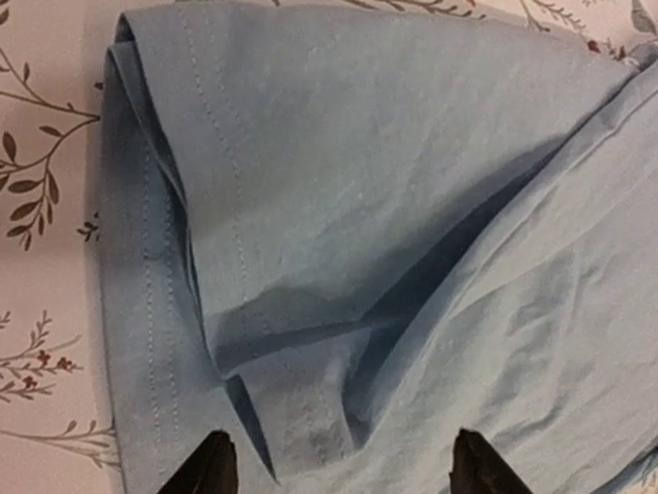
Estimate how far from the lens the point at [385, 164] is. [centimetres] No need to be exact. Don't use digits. fifteen centimetres
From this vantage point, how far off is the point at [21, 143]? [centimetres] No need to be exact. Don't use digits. eleven centimetres
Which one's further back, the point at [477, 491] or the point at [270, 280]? the point at [270, 280]
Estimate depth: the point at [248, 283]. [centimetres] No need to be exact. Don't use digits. fourteen centimetres
